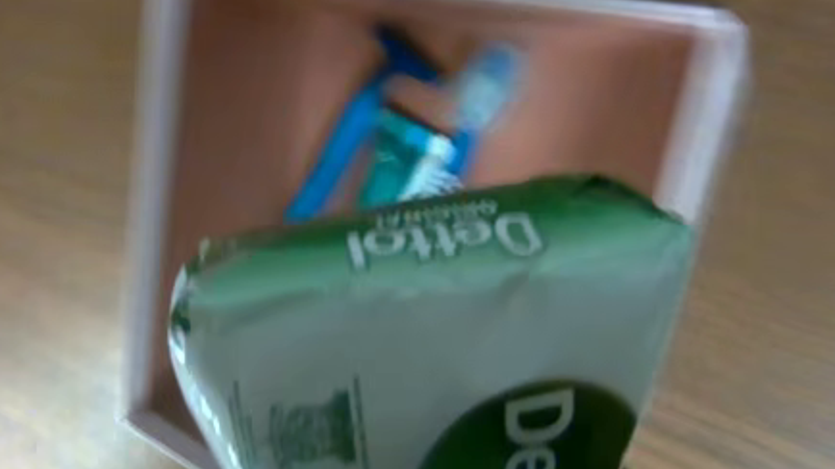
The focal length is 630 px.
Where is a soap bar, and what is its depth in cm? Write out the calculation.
Position in the image: (420, 341)
Endpoints: (186, 394), (649, 390)
Apparent size = sqrt((649 - 186)**2 + (394 - 390)**2) = 463 px
Actual size ~ 4.6 cm
Depth = focal length * actual size / apparent size = 630 * 4.6 / 463 = 6.3 cm
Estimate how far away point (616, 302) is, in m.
0.060
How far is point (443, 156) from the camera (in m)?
0.273
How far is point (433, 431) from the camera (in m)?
0.062
